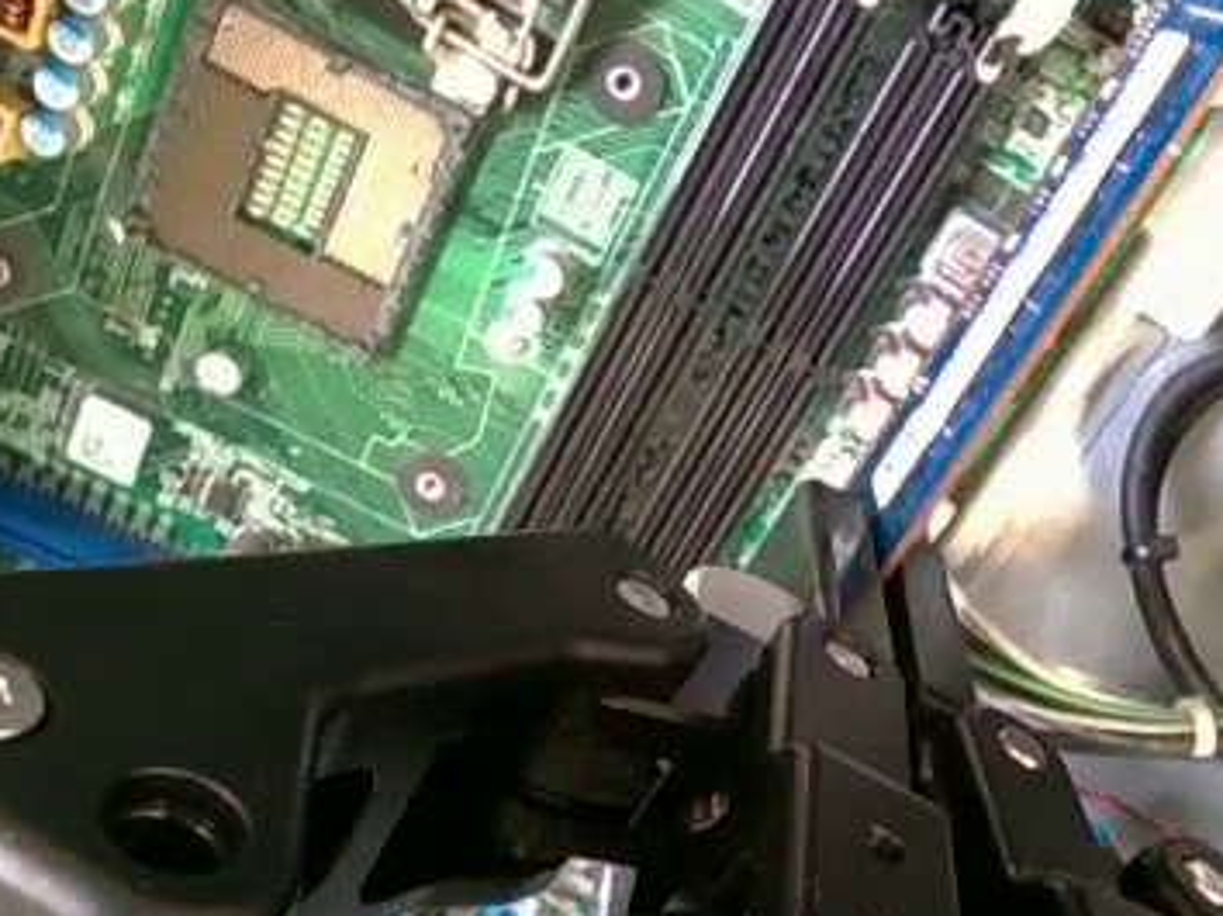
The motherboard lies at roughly 21 cm from the camera.
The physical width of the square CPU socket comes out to 4 cm.
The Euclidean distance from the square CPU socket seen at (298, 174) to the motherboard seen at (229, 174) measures 1 cm.
